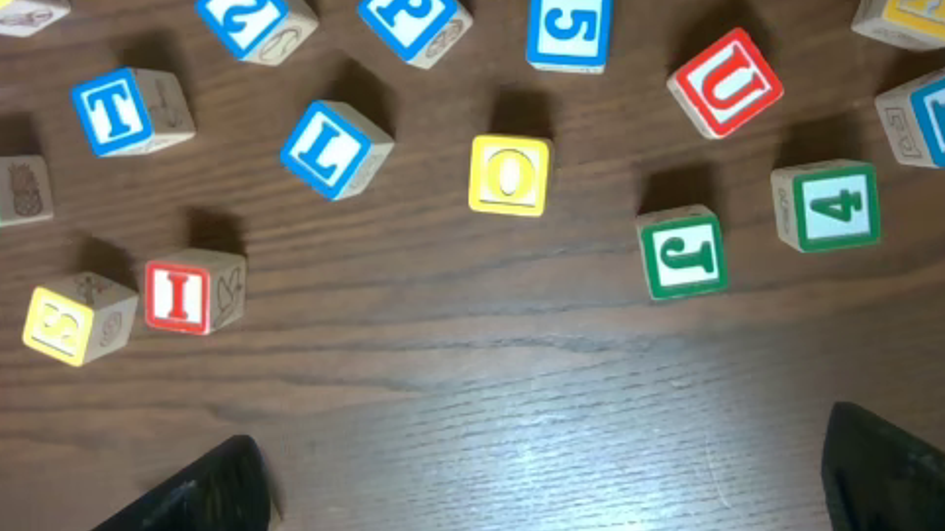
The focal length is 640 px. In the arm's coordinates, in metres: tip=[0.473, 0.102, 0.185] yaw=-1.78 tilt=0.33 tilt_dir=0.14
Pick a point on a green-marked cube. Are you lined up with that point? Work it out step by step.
Green-marked cube: at (826, 193)
Going straight down, the gripper lands at: (576, 268)
Error right in the picture ≈ 0.094 m
Error up in the picture ≈ 0.036 m
Picture right, in the arm's axes = (cos(yaw), sin(yaw)) = (cos(-1.78), sin(-1.78)) = (-0.208, -0.978)
Picture up, in the arm's axes = (-sin(yaw), cos(yaw)) = (0.978, -0.208)
Move = error right × picture right + error up × picture up = 0.094 × (-0.208, -0.978) + 0.036 × (0.978, -0.208) = (0.016, -0.099) m
Goal = tip + move = (0.473, 0.102) + (0.016, -0.099) = (0.489, 0.003) m
Distance to move = √(0.016² + (-0.099)²) = 0.100 m
Lined up (within 0.02 m)? 0.100 ≥ 0.02, so no
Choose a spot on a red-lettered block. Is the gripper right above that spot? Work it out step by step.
Red-lettered block: at (724, 87)
Going straight down, the gripper lands at: (576, 268)
Error right in the picture ≈ 0.055 m
Error up in the picture ≈ 0.075 m
Picture right, in the arm's axes = (cos(yaw), sin(yaw)) = (cos(-1.78), sin(-1.78)) = (-0.208, -0.978)
Picture up, in the arm's axes = (-sin(yaw), cos(yaw)) = (0.978, -0.208)
Move = error right × picture right + error up × picture up = 0.055 × (-0.208, -0.978) + 0.075 × (0.978, -0.208) = (0.062, -0.069) m
Goal = tip + move = (0.473, 0.102) + (0.062, -0.069) = (0.535, 0.033) m
Distance to move = √(0.062² + (-0.069)²) = 0.093 m
Lined up (within 0.02 m)? 0.093 ≥ 0.02, so no
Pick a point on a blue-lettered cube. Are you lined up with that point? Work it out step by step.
Blue-lettered cube: at (128, 104)
Going straight down, the gripper lands at: (576, 268)
Error right in the picture ≈ -0.186 m
Error up in the picture ≈ 0.070 m
Picture right, in the arm's axes = (cos(yaw), sin(yaw)) = (cos(-1.78), sin(-1.78)) = (-0.208, -0.978)
Picture up, in the arm's axes = (-sin(yaw), cos(yaw)) = (0.978, -0.208)
Move = error right × picture right + error up × picture up = -0.186 × (-0.208, -0.978) + 0.070 × (0.978, -0.208) = (0.107, 0.167) m
Goal = tip + move = (0.473, 0.102) + (0.107, 0.167) = (0.580, 0.269) m
Distance to move = √(0.107² + 0.167²) = 0.198 m
Lined up (within 0.02 m)? 0.198 ≥ 0.02, so no
